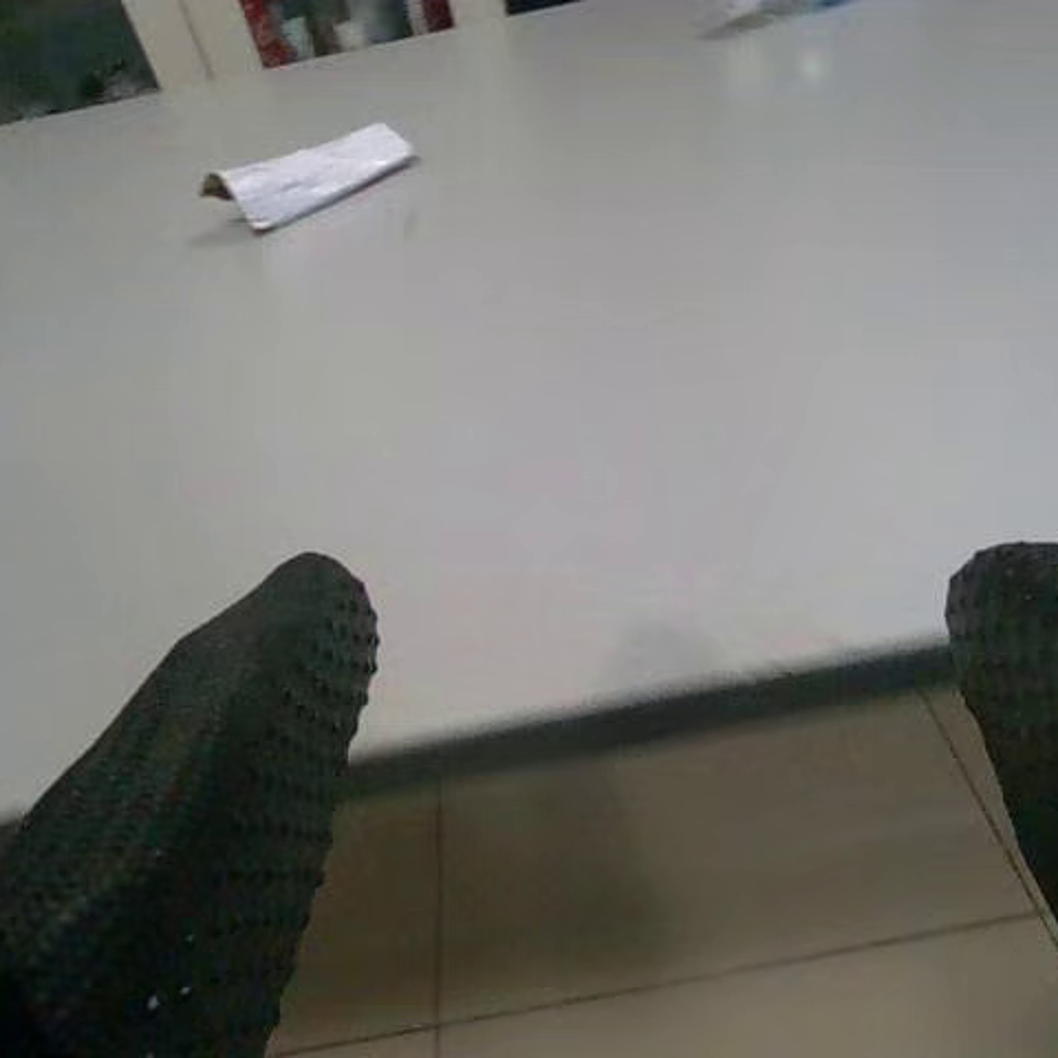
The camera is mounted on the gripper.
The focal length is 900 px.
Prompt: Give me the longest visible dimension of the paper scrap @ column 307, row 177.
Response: 0.093 meters

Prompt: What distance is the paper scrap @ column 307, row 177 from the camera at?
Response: 0.432 meters

